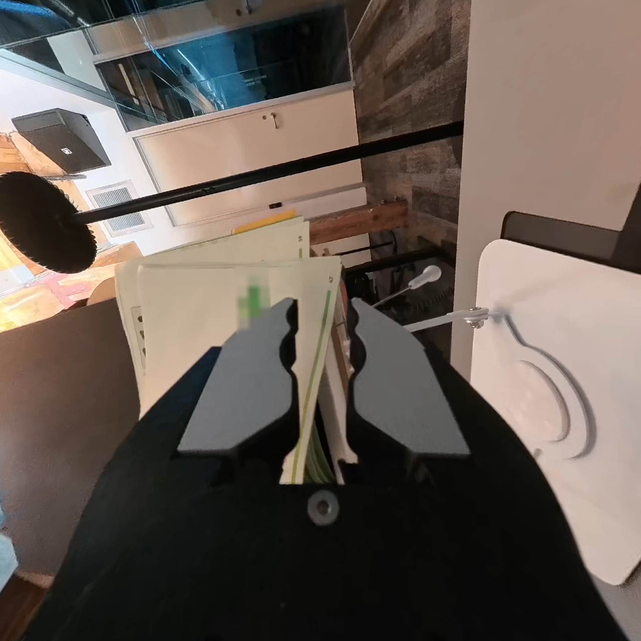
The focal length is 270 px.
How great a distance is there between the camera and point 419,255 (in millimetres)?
1782

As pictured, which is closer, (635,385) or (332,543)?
(332,543)

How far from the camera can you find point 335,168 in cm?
320.5

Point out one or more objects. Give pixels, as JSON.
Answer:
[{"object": "pale green paper instruction booklet", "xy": [229, 312]}]

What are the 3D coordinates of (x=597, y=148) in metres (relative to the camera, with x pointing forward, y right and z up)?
(0.138, 0.142, 0.088)

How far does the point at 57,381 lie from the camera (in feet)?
0.878

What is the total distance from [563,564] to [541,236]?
7.79 inches

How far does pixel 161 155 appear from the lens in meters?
2.960

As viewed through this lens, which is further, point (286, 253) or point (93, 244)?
point (93, 244)

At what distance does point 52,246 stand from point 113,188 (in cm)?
251.6

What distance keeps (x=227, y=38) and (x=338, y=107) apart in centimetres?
130.6

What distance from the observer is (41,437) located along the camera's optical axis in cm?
28.5

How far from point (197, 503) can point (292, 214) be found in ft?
0.562

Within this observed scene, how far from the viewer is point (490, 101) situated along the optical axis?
19.7 centimetres

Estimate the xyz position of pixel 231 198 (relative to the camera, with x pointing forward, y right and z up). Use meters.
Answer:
(3.202, -1.063, 1.457)

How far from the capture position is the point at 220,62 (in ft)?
9.497

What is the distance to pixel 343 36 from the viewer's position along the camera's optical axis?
2.765 m

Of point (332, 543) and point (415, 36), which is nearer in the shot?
point (332, 543)
